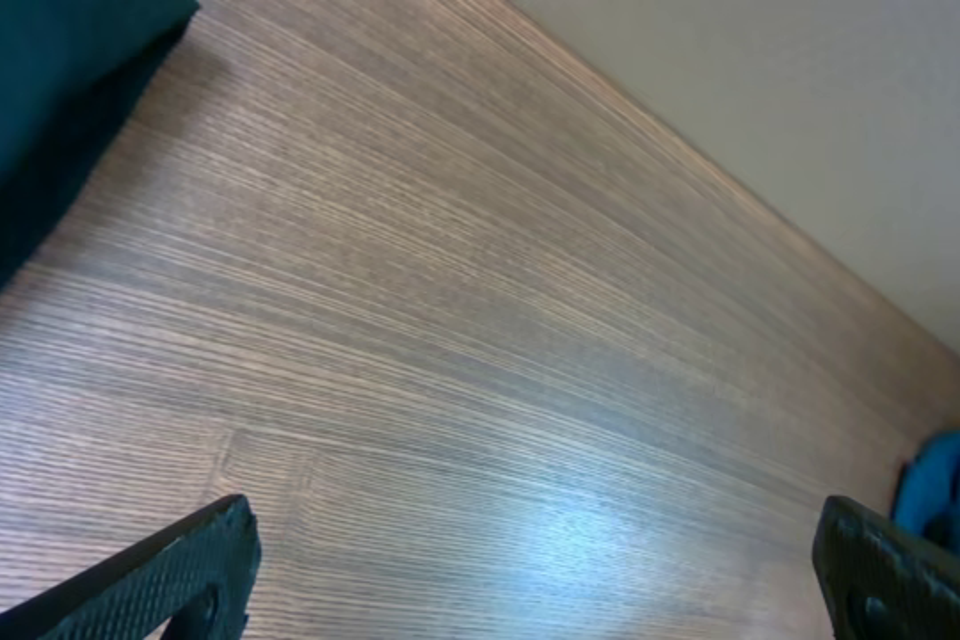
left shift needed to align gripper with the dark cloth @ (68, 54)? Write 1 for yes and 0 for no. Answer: 1
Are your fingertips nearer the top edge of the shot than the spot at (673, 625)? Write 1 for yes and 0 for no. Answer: 1.
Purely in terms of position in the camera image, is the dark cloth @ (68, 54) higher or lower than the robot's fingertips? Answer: The dark cloth @ (68, 54) is higher in the camera image.
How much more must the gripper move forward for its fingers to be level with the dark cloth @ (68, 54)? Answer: 126 mm ahead.
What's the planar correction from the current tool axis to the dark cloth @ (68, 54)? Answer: It's 148 mm left and 69 mm up.
